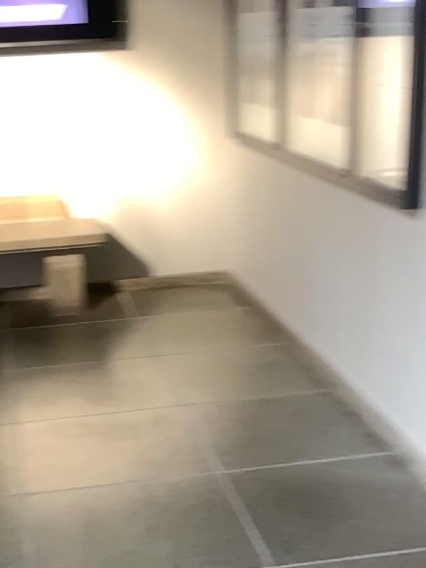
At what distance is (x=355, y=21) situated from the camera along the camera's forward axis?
3.72m

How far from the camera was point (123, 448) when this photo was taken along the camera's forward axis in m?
3.74

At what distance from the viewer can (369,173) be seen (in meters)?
3.70

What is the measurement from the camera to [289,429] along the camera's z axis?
3865 mm

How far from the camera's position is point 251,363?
15.2ft

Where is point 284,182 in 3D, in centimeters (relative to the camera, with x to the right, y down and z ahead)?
(33, -46, 478)

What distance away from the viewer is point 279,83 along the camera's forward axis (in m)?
4.69

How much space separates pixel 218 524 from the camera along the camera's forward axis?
124 inches

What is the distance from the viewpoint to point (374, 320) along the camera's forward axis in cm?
379

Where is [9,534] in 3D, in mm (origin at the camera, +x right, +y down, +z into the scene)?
(-645, 789, 3122)

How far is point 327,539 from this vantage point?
3.04 m

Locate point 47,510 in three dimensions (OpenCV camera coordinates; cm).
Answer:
(-55, 74, 327)
